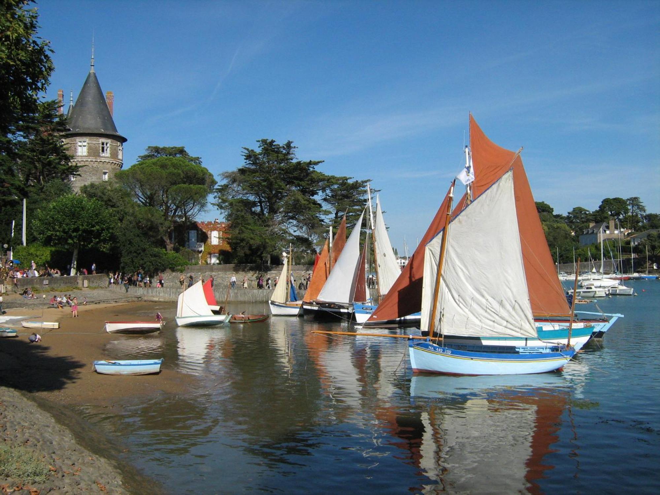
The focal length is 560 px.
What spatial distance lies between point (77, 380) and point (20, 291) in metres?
26.0

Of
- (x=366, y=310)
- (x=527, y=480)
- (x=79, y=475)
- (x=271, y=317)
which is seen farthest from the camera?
(x=271, y=317)

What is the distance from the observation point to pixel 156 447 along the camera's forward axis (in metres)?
12.5

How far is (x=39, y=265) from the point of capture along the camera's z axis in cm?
5112

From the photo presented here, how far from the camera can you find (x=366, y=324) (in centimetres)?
2547

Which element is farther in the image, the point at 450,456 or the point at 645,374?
the point at 645,374

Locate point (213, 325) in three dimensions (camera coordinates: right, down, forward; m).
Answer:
(-7.27, 4.87, 34.78)

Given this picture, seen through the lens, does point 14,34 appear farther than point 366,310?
No

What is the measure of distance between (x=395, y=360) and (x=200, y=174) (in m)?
46.8

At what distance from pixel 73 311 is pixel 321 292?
15998mm

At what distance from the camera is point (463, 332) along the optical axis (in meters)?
19.5

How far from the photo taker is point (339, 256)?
37.8 metres

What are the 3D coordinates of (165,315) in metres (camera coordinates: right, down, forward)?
(-11.83, 4.93, 40.31)

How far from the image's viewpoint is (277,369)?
21.4 metres

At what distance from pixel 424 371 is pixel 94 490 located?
12.7 m

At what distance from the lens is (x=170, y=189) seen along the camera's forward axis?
60.8 metres

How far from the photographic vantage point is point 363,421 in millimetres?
14852

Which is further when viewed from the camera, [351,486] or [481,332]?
[481,332]

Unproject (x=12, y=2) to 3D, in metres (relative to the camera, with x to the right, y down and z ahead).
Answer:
(-6.66, -5.13, 11.73)

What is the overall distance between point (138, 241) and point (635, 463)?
167 feet

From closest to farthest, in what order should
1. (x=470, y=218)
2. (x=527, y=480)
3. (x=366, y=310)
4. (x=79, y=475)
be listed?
(x=79, y=475) → (x=527, y=480) → (x=470, y=218) → (x=366, y=310)

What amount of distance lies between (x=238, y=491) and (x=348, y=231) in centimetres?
5366

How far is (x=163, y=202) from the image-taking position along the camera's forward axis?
6231 centimetres
